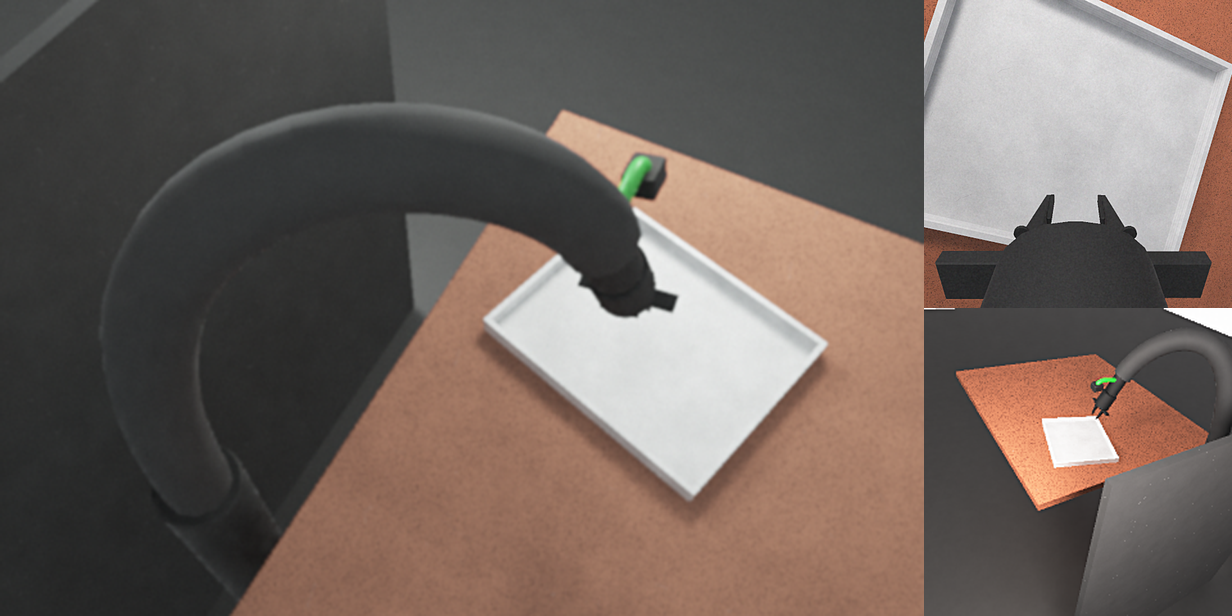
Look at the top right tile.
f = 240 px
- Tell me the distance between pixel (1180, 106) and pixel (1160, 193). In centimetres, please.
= 9.8
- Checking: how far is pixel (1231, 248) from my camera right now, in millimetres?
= 295
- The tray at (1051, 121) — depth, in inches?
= 9.5
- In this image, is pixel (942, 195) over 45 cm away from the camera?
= No
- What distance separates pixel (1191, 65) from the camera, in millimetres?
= 269
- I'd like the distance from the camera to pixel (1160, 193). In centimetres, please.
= 26.8
